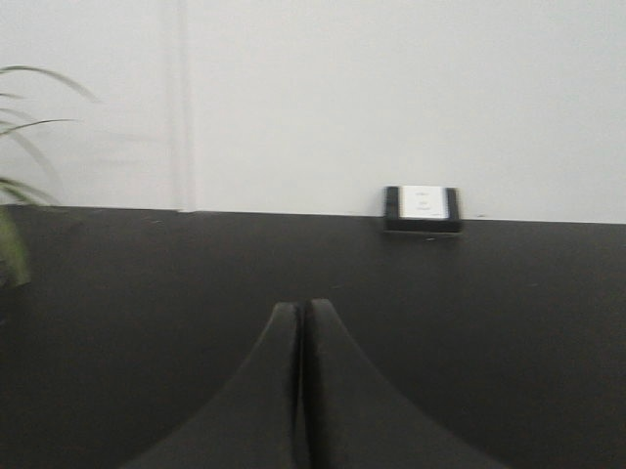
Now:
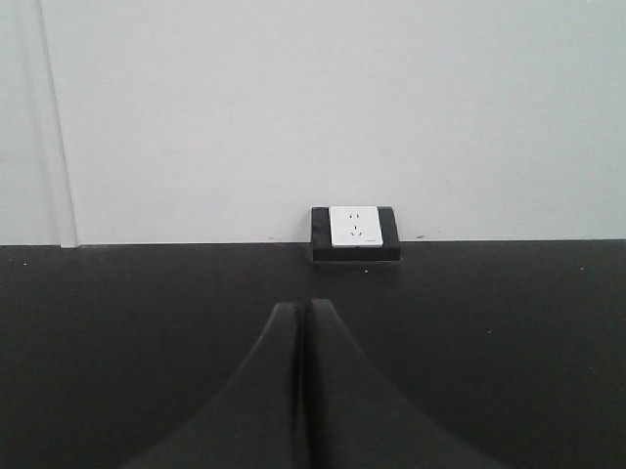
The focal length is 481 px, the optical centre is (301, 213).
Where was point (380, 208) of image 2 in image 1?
[445, 189]
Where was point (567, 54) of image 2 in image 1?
[621, 55]
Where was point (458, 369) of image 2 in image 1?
[502, 307]
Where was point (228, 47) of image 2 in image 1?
[322, 51]
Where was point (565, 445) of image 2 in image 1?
[583, 357]
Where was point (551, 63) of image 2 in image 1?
[605, 64]
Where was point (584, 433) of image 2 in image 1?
[600, 351]
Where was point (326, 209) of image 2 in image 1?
[397, 188]
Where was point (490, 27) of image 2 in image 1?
[549, 32]
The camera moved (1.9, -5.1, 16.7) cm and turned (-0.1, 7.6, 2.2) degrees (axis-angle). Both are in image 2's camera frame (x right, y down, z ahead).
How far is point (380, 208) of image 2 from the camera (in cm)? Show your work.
Same point in image 1: (445, 189)
Lens distortion: small
Without the rotation = (445, 189) rotated by (0.1, -7.6, -2.2) degrees = (377, 185)
Parallax in y = 185 − 208 = -23 px
Pixels from centre = 185 − 213 = -28 px
Depth = (focal length × move down − pixels from centre × move ahead) / parallax = (481 × (-5.1) − (-28) × 16.7) / (-23) = (-2453.1 − (-467.6)) / (-23) = -1985.5 / (-23) = 86.3 cm
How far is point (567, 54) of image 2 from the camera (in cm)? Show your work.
Same point in image 1: (621, 55)
Lens distortion: small
Without the rotation = (621, 55) rotated by (0.1, -7.6, -2.2) degrees = (530, 55)
Parallax in x = 530 − 567 = -37 px
Pixels from centre = 530 − 301 = 229 px
Depth = (focal length × move right − pixels from centre × move ahead) / parallax = (481 × 1.9 − 229 × 16.7) / (-37) = (913.9 − 3824.3) / (-37) = -2910.4 / (-37) = 78.7 cm
